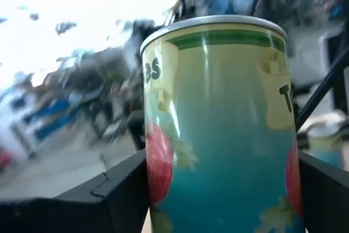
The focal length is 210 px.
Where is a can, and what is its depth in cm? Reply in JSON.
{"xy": [218, 123], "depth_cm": 7.0}
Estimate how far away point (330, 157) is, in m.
0.469
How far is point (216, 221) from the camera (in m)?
0.068
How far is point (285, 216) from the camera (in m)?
0.073
